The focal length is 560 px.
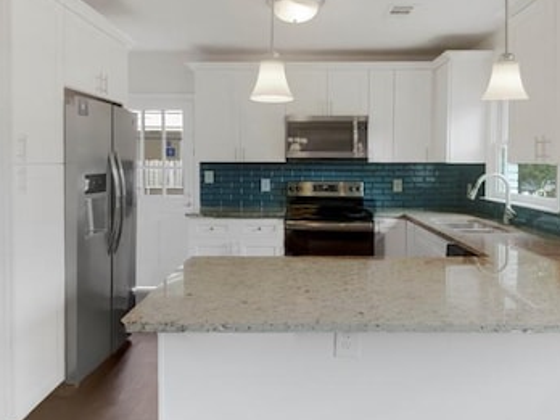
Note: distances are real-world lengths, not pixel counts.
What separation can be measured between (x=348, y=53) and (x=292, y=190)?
1357mm

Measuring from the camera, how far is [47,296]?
2955 millimetres

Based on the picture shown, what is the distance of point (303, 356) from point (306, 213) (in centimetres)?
315

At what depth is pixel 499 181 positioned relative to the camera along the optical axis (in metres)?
4.41

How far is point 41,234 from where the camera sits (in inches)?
113

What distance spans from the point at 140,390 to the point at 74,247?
90 centimetres

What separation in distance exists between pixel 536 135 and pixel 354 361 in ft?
5.48

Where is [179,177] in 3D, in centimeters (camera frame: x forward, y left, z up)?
(537, 96, 30)

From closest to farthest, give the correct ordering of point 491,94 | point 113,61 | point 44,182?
point 491,94, point 44,182, point 113,61

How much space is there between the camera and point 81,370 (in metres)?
3.30

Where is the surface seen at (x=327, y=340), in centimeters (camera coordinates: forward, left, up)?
(182, -15, -42)

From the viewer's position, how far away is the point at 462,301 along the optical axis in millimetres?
1713

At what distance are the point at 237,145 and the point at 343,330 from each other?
3.61 metres

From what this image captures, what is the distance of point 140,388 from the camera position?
10.6 feet

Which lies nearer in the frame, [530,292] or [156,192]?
[530,292]

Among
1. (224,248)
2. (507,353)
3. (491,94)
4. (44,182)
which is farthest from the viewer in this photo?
(224,248)

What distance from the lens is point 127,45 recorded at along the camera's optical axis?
160 inches

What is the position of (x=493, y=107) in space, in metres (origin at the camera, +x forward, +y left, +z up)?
(4.43, -1.68, 0.81)

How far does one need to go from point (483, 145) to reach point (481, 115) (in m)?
0.24

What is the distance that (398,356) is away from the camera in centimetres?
181

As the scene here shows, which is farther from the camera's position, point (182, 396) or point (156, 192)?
point (156, 192)

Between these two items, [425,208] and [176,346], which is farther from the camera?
[425,208]

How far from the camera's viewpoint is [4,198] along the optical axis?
257 centimetres
